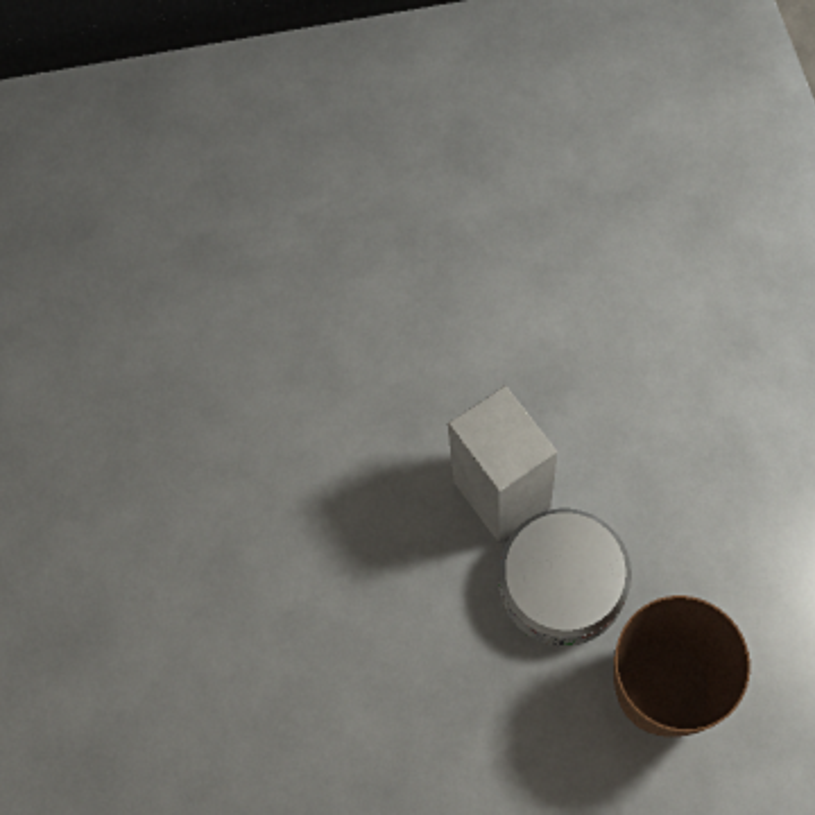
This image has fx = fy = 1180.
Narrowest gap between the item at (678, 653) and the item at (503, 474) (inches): 4.0
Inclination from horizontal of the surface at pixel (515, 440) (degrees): 0
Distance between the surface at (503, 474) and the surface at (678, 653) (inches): 7.0
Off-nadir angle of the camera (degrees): 23
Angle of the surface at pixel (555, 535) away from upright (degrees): 90
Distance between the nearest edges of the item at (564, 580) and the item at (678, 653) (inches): 0.6
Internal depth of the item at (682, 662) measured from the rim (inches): 3.5
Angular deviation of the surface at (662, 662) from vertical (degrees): 90
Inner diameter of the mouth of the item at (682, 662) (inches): 2.9
